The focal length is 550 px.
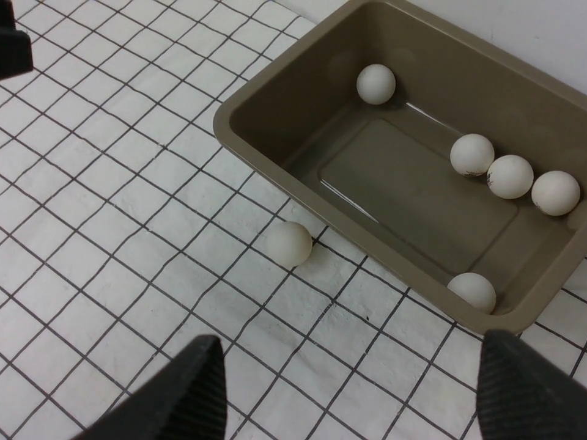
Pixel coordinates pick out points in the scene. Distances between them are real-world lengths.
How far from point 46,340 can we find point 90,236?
3.90 inches

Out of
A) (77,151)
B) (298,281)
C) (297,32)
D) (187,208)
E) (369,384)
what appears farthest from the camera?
(297,32)

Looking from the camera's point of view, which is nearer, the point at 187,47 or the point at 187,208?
the point at 187,208

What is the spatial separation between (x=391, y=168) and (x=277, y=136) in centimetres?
11.5

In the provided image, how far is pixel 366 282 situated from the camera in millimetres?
480

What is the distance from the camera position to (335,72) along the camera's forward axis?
0.553m

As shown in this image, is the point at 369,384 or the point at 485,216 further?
the point at 485,216

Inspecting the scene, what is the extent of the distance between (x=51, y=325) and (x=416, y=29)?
0.418 meters

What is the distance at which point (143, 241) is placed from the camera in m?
0.521

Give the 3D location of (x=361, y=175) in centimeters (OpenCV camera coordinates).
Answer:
(6.7, -4.3, 53.9)

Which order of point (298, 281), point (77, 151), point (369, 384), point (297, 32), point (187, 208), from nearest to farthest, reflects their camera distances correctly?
1. point (369, 384)
2. point (298, 281)
3. point (187, 208)
4. point (77, 151)
5. point (297, 32)

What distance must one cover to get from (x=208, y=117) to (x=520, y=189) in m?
0.319

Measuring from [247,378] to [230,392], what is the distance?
0.66 inches

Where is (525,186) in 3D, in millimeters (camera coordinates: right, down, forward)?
(208, -31, 487)

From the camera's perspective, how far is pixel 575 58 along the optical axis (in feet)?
1.468

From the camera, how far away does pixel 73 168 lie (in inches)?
22.39

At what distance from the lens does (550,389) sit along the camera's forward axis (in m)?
0.086

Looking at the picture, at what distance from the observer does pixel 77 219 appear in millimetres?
539

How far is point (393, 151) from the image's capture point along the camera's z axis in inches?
21.67

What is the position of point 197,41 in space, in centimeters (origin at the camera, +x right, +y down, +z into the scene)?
(-10.9, -20.3, 64.5)

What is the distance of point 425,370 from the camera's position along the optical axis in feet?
1.435

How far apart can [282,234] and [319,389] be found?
0.433 ft

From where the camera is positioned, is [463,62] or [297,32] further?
[297,32]
